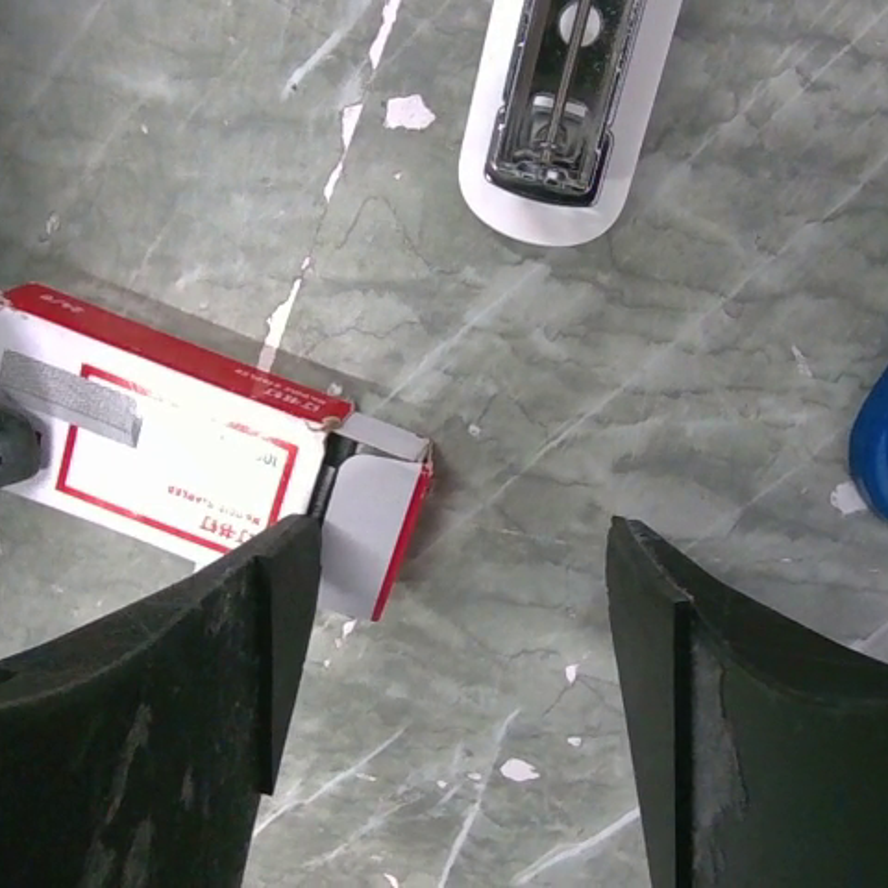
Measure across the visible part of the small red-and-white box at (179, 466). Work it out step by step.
Actual size ≈ 3.9 cm
Opposite edges: (150, 543), (221, 356)
Size in pixels = sqrt((221 - 150)^2 + (543 - 356)^2) = 200 px
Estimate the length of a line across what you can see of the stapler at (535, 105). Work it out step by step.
Actual size ≈ 2.9 cm
Opposite edges: (474, 91), (644, 131)
Size in pixels = sqrt((644 - 474)^2 + (131 - 91)^2) = 175 px
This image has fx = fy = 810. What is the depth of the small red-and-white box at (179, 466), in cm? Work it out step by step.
Depth = focal length * actual size / size in pixels = 810 * 3.9 / 200 = 15.8 cm
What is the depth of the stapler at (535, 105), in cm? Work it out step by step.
Depth = focal length * actual size / size in pixels = 810 * 2.9 / 175 = 13.4 cm
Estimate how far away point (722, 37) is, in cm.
13.7
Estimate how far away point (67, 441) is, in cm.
15.1
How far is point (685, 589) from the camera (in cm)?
10.5
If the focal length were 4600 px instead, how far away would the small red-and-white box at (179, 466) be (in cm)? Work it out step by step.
Depth = focal length * actual size / size in pixels = 4600 * 3.9 / 200 = 89.7 cm
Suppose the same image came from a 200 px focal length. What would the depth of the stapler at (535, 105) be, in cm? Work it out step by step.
Depth = focal length * actual size / size in pixels = 200 * 2.9 / 175 = 3.3 cm
